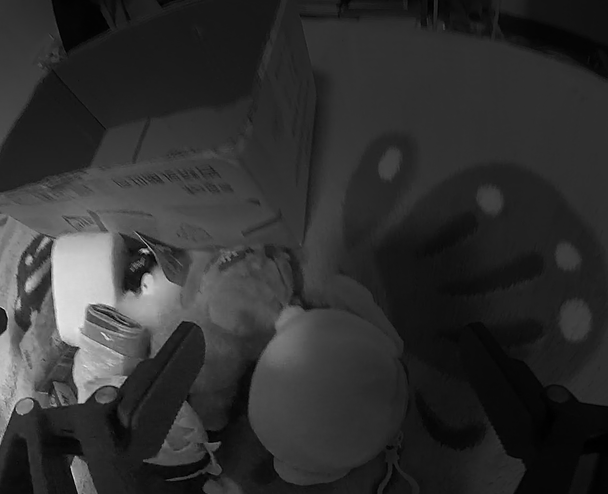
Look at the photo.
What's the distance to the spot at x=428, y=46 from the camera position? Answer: Around 28.1 centimetres.
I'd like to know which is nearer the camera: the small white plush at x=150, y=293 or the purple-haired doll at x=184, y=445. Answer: The purple-haired doll.
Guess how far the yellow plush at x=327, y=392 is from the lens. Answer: Around 14.1 centimetres.
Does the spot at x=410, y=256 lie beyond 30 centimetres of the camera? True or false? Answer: False.
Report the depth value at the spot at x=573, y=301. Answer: Around 15.5 centimetres.
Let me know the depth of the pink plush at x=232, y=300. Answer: Around 16.3 centimetres.
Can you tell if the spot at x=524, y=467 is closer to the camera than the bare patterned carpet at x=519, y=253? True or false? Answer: True.
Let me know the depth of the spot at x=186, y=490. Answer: Around 14.5 centimetres.
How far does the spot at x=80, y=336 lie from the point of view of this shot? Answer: Around 17.2 centimetres.
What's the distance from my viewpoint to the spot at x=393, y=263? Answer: Around 19.7 centimetres.
